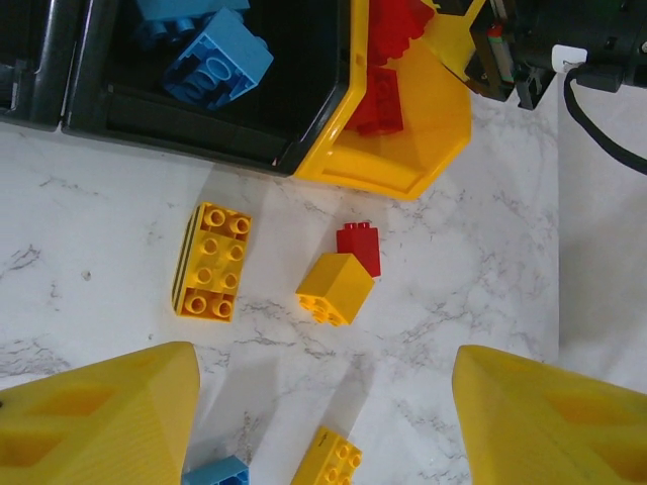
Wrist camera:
Q1. The black bin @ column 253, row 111, left or right of the fingertips, and how much?
(A) 0.049m right (B) 0.049m left
A1. (B) 0.049m left

Q2. In the approach direction, what's the distance between the fingertips and the small red lego @ column 360, row 246?
(A) 0.187m (B) 0.766m (C) 0.379m (D) 1.548m
A2. (A) 0.187m

Q3. how far ahead of the gripper tips is the long yellow lego @ column 211, row 262 along its axis
(A) 0.115m (B) 0.596m (C) 0.344m (D) 0.199m
A3. (A) 0.115m

